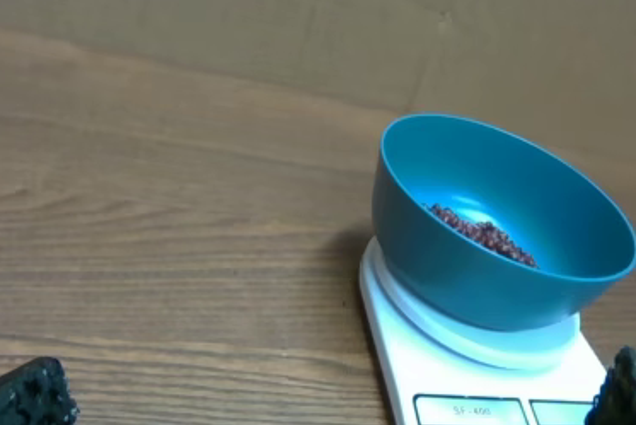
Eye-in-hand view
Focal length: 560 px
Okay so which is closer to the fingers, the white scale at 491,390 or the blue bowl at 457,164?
That's the white scale.
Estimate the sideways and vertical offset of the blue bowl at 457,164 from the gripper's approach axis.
You'd move 85 mm right and 92 mm down.
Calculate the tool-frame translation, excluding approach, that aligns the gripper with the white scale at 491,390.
Move 83 mm right and 163 mm down.
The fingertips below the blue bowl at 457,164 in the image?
Yes.
